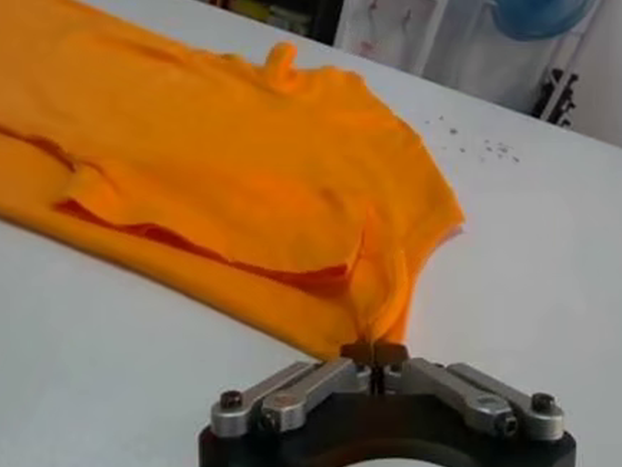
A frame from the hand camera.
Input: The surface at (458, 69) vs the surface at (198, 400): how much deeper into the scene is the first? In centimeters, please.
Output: The surface at (458, 69) is farther by 160.0 cm.
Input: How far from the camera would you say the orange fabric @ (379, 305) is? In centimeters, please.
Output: That's 26.0 cm.
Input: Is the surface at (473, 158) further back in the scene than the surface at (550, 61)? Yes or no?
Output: no
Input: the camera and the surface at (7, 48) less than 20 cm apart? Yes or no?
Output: no
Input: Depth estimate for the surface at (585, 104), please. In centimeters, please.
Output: It's about 173.0 cm away.
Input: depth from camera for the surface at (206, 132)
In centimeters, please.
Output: Its depth is about 34.9 cm.
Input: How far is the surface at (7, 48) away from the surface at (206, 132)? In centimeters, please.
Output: ~17.8 cm
